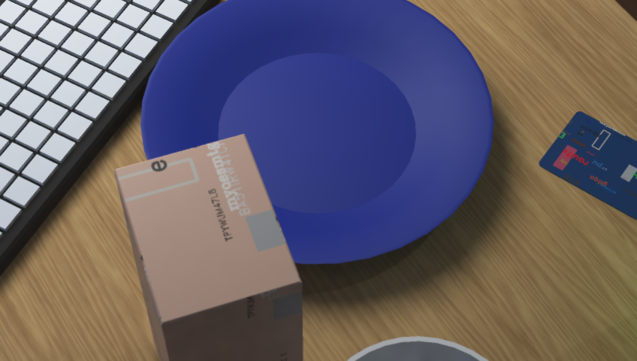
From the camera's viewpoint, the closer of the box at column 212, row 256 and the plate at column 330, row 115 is the box.
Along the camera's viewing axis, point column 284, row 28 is 84.7 cm out.
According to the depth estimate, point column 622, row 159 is 80.1 cm from the camera.
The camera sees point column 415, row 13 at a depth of 84.0 cm.
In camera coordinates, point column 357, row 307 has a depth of 74.1 cm.
